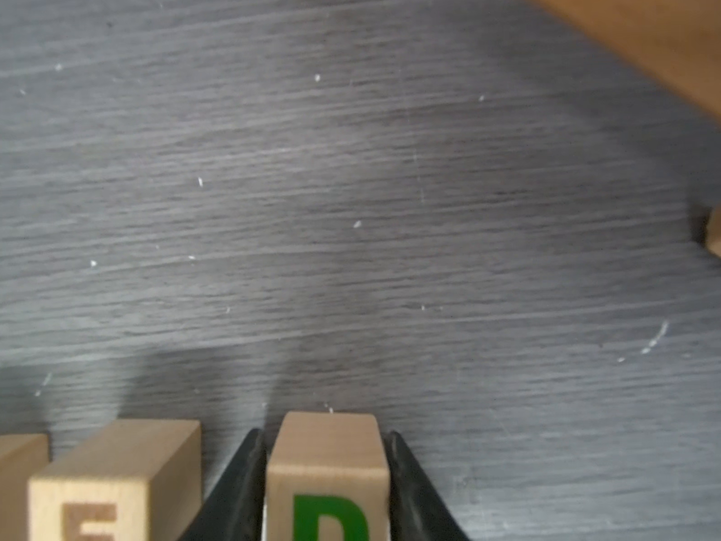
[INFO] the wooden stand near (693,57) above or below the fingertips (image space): Above
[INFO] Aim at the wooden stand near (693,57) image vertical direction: Up
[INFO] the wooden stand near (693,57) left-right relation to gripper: Right
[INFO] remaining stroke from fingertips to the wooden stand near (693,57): 0.052 m
